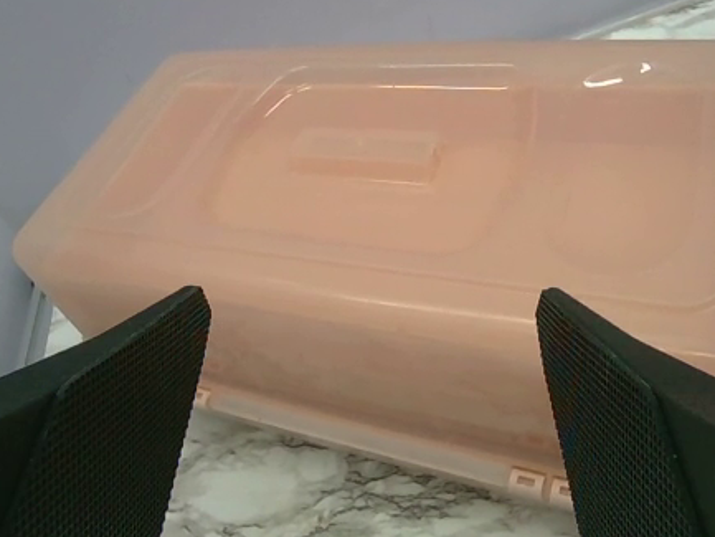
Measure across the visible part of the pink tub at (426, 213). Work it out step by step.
Physical size ≈ 23.3 cm
Edges: (406, 47), (416, 465)
Apparent size = √((416 - 406)² + (465 - 47)²) = 418 px
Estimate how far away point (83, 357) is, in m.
0.10
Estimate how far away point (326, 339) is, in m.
0.30
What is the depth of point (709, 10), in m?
0.67
